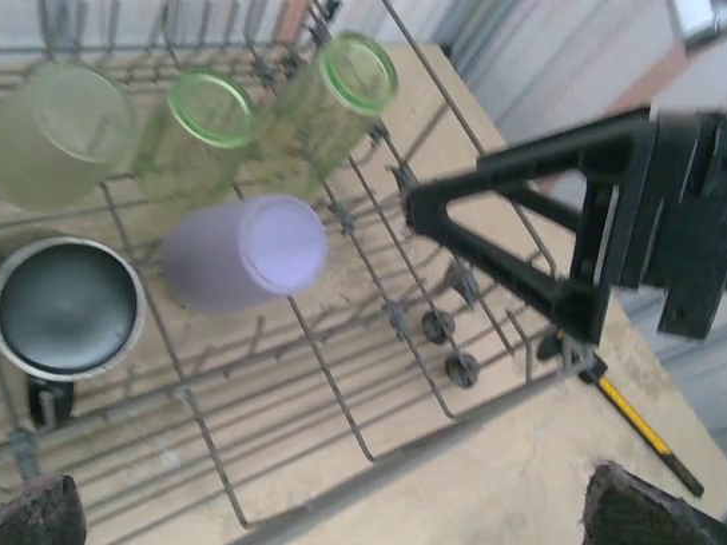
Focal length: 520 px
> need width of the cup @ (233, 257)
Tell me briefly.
Maybe 65 mm.
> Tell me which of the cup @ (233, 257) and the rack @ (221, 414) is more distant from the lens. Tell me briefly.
The rack is more distant.
